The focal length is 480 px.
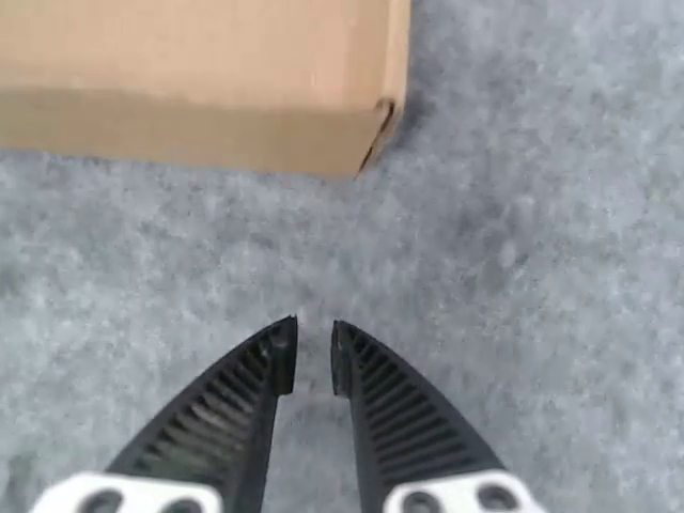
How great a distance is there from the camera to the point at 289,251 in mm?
146

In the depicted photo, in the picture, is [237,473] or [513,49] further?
[513,49]

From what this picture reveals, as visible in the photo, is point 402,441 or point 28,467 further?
point 28,467

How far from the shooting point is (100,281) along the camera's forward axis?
14.1 centimetres

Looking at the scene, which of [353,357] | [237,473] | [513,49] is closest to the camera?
[237,473]

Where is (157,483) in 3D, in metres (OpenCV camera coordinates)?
(-0.030, 0.035, 0.075)

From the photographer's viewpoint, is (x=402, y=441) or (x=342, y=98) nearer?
(x=402, y=441)

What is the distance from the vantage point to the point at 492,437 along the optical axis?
0.145 metres

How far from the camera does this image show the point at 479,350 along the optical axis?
0.484 ft

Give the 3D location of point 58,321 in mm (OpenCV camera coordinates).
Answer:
(-84, 18, 138)

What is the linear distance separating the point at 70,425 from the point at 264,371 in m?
0.069

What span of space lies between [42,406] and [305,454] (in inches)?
2.93

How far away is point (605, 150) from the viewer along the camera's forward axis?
6.33 inches

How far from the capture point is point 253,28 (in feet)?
0.511

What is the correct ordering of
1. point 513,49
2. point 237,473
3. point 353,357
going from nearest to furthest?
point 237,473
point 353,357
point 513,49

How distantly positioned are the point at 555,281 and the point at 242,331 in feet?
0.322

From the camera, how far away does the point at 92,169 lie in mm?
146

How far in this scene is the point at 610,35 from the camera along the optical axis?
0.548ft

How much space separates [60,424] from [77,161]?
0.076 metres

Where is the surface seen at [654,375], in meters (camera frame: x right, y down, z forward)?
(0.095, 0.037, 0.152)

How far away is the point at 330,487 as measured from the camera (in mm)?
138

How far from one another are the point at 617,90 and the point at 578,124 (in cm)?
2.0

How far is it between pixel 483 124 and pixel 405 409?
0.100 metres
